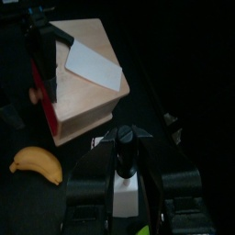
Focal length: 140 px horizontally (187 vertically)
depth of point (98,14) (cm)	47
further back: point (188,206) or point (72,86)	point (72,86)
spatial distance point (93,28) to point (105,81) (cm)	10
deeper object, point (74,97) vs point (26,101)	point (26,101)
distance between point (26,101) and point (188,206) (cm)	32
